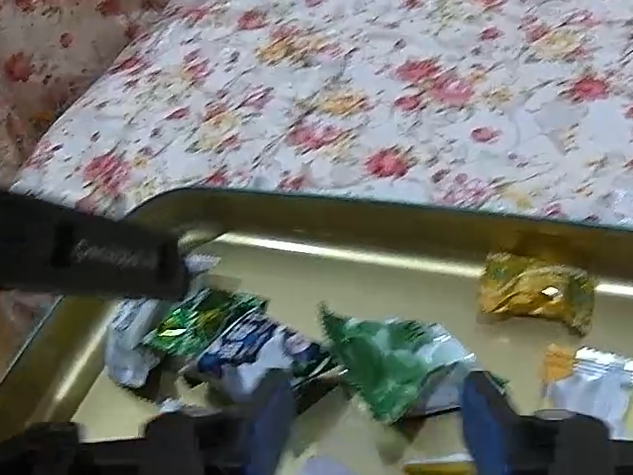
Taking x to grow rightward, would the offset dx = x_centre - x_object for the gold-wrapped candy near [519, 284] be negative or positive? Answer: negative
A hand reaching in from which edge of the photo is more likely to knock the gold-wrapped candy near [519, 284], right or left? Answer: right
